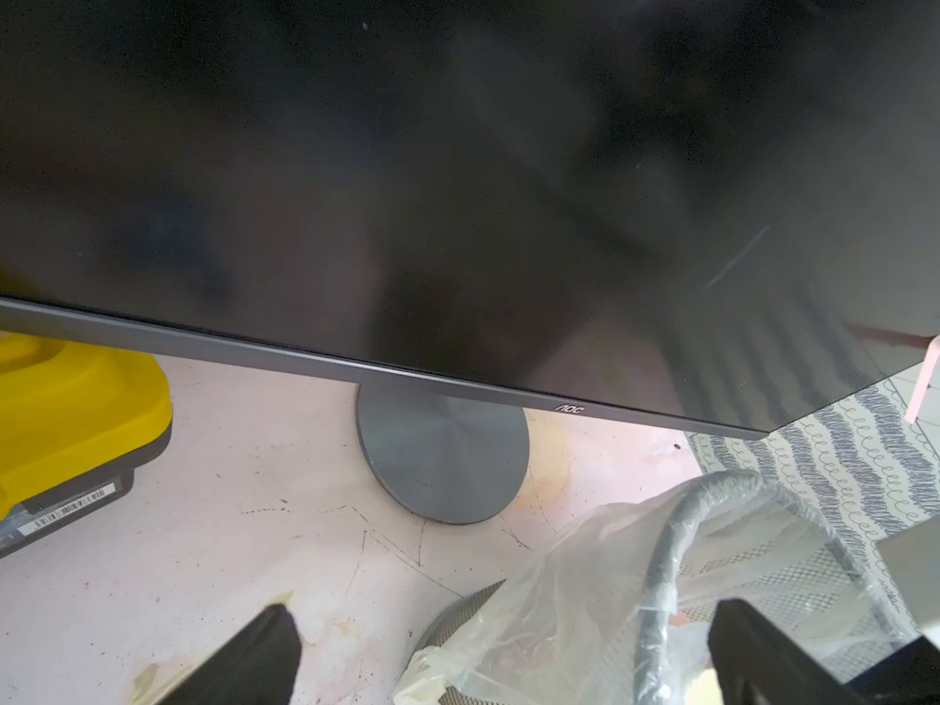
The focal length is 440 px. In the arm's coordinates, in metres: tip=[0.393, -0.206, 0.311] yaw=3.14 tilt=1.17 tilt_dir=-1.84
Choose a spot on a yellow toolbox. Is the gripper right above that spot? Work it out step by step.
Yellow toolbox: pixel (27, 423)
Where the gripper would land: (280, 690)
Offset right in the image: about -0.131 m
Offset up in the image: about 0.067 m
Image right, in the arm's axes = (cos(yaw), sin(yaw)) = (cos(3.14), sin(3.14)) = (-1.000, 0.002)
Image up, in the arm's axes = (-sin(yaw), cos(yaw)) = (-0.002, -1.000)
Move = offset right * image right + offset up * image up = -0.131 * (-1.000, 0.002) + 0.067 * (-0.002, -1.000) = (0.131, -0.067) m
Target = tip + move = (0.393, -0.206) + (0.131, -0.067) = (0.524, -0.273) m
Distance to move = sqrt(0.131^2 + (-0.067)^2) = 0.147 m
Lined up (within 0.02 m)? 0.147 >= 0.02, so no
